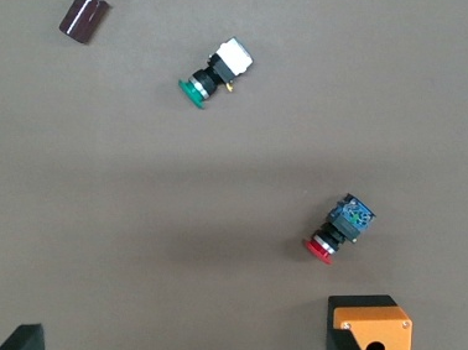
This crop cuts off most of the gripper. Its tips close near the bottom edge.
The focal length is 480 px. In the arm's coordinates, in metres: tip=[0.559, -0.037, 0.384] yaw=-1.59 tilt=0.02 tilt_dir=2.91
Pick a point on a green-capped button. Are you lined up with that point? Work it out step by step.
Green-capped button: pixel (216, 74)
Spot straight below the gripper: (209, 170)
Gap right in the picture ≈ 0.009 m
Gap up in the picture ≈ 0.106 m
Picture right, in the arm's axes = (cos(yaw), sin(yaw)) = (cos(-1.59), sin(-1.59)) = (-0.019, -1.000)
Picture up, in the arm's axes = (-sin(yaw), cos(yaw)) = (1.000, -0.019)
Move = gap right × picture right + gap up × picture up = 0.009 × (-0.019, -1.000) + 0.106 × (1.000, -0.019) = (0.106, -0.011) m
Target = tip + move = (0.559, -0.037) + (0.106, -0.011) = (0.665, -0.048) m
Length of the move = √(0.106² + (-0.011)²) = 0.107 m
Lined up (within 0.02 m)? 0.107 ≥ 0.02, so no
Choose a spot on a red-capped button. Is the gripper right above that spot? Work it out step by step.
Red-capped button: pixel (336, 230)
Spot straight below the gripper: (209, 170)
Gap right in the picture ≈ 0.141 m
Gap up in the picture ≈ -0.068 m
Picture right, in the arm's axes = (cos(yaw), sin(yaw)) = (cos(-1.59), sin(-1.59)) = (-0.019, -1.000)
Picture up, in the arm's axes = (-sin(yaw), cos(yaw)) = (1.000, -0.019)
Move = gap right × picture right + gap up × picture up = 0.141 × (-0.019, -1.000) + (-0.068) × (1.000, -0.019) = (-0.071, -0.140) m
Target = tip + move = (0.559, -0.037) + (-0.071, -0.140) = (0.488, -0.177) m
Length of the move = √((-0.071)² + (-0.140)²) = 0.157 m
Lined up (within 0.02 m)? 0.157 ≥ 0.02, so no
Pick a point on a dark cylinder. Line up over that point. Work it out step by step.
Dark cylinder: pixel (84, 14)
Spot straight below the gripper: (209, 170)
Gap right in the picture ≈ -0.126 m
Gap up in the picture ≈ 0.171 m
Picture right, in the arm's axes = (cos(yaw), sin(yaw)) = (cos(-1.59), sin(-1.59)) = (-0.019, -1.000)
Picture up, in the arm's axes = (-sin(yaw), cos(yaw)) = (1.000, -0.019)
Move = gap right × picture right + gap up × picture up = -0.126 × (-0.019, -1.000) + 0.171 × (1.000, -0.019) = (0.173, 0.123) m
Target = tip + move = (0.559, -0.037) + (0.173, 0.123) = (0.732, 0.086) m
Length of the move = √(0.173² + 0.123²) = 0.212 m
Already lined up (within 0.02 m)? 0.212 ≥ 0.02, so no
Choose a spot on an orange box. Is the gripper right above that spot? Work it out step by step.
Orange box: pixel (373, 333)
Spot straight below the gripper: (209, 170)
Gap right in the picture ≈ 0.173 m
Gap up in the picture ≈ -0.172 m
Picture right, in the arm's axes = (cos(yaw), sin(yaw)) = (cos(-1.59), sin(-1.59)) = (-0.019, -1.000)
Picture up, in the arm's axes = (-sin(yaw), cos(yaw)) = (1.000, -0.019)
Move = gap right × picture right + gap up × picture up = 0.173 × (-0.019, -1.000) + (-0.172) × (1.000, -0.019) = (-0.175, -0.170) m
Target = tip + move = (0.559, -0.037) + (-0.175, -0.170) = (0.384, -0.207) m
Length of the move = √((-0.175)² + (-0.170)²) = 0.244 m
Lined up (within 0.02 m)? 0.244 ≥ 0.02, so no
